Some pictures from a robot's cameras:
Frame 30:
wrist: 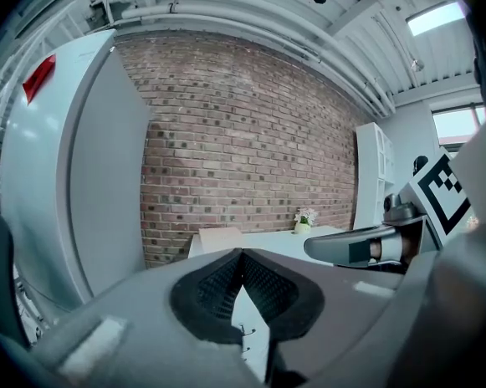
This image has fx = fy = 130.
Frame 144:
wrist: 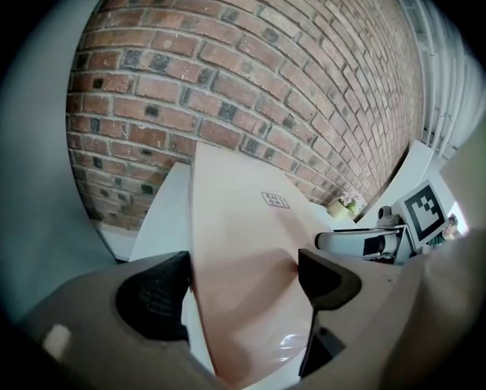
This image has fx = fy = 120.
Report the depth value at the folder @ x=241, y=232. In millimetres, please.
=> 102 millimeters
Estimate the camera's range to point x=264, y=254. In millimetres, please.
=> 98 millimeters
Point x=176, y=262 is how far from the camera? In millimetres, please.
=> 67 millimeters
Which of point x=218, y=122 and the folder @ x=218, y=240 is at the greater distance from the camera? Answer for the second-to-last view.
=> Point x=218, y=122
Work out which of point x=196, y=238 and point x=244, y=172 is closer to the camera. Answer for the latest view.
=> Point x=196, y=238
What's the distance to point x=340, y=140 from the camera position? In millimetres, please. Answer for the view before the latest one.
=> 1142 millimeters
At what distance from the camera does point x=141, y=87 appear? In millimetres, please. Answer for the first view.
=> 559 millimeters
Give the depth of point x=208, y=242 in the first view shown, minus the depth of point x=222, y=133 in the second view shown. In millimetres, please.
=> 291 millimeters
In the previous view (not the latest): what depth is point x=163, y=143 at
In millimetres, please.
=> 669 millimeters
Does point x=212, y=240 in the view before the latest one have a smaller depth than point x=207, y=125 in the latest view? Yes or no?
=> No
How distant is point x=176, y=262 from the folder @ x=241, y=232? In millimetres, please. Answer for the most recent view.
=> 57 millimeters
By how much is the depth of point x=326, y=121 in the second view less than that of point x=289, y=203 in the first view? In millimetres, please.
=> 659 millimeters
